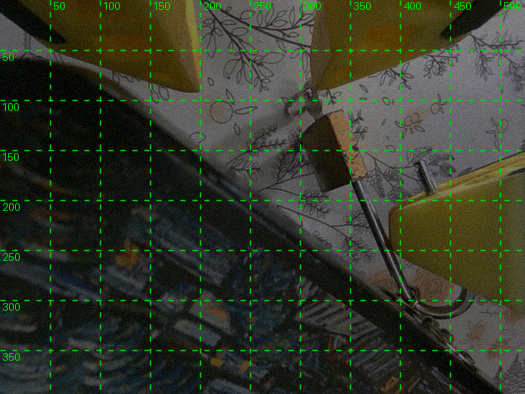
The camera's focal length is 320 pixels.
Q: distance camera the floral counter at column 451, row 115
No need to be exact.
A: 6 in
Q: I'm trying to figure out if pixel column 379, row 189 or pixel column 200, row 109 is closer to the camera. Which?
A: pixel column 200, row 109
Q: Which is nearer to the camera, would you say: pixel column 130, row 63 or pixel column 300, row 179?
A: pixel column 130, row 63
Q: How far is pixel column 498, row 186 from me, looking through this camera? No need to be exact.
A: 3 in
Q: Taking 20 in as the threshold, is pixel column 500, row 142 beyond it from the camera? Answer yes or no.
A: no
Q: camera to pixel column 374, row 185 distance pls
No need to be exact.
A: 6 in
